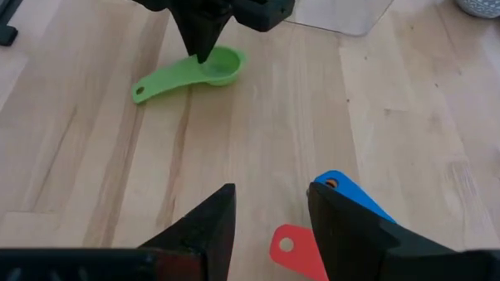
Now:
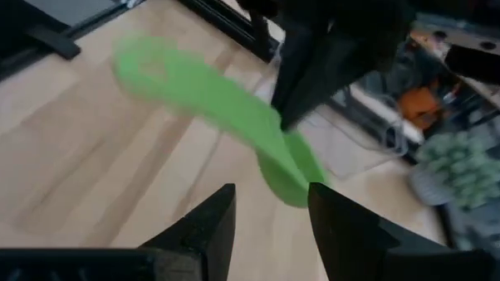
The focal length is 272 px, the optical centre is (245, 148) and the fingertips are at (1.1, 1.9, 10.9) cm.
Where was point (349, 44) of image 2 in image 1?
out of view
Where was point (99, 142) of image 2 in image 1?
[74, 110]
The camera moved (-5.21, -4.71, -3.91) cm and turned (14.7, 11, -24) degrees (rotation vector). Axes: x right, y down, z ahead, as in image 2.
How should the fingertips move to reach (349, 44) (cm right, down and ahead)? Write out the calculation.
Same point in image 1: out of view, so can't triangulate
Estimated depth ≈ 14.2 cm
Right of the camera = (x − centre x) × depth / focal length = (349 − 245) × 14.2 / 272 = 5.4 cm
Down from the camera = (y − centre y) × depth / focal length = (44 − 148) × 14.2 / 272 = -5.4 cm
From the fingertips = (right, down, depth) − fingertips = (5.4, -5.4, 14.2) − (1.1, 1.9, 10.9) = (4.3, -7.3, 3.3) cm
Would closing now pinch that exact spot? no
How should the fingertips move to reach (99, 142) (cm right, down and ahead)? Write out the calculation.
Same point in image 1: (74, 110)
Lens distortion: small
Corrected for the turn = (74, 110) rotated by (-14.7, -11, 24) degrees = (21, 93)
Shift in x = 21 − 99 = -78 px
Pixels from centre = 21 − 245 = -224 px
Depth = (focal length × move right − pixels from centre × move ahead) / shift = (272 × (-5.21) − (-224) × (-3.91)) / (-78) = (-1417.12 − 875.84) / (-78) = -2292.96 / (-78) = 29.4 cm
Right of the camera ≈ -15.9 cm
Down from the camera ≈ -0.6 cm
From the fingertips = (right, down, depth) − fingertips = (-15.9, -0.6, 29.4) − (1.1, 1.9, 10.9) = (-17.0, -2.5, 18.5) cm
Would closing now pinch that exact spot? no
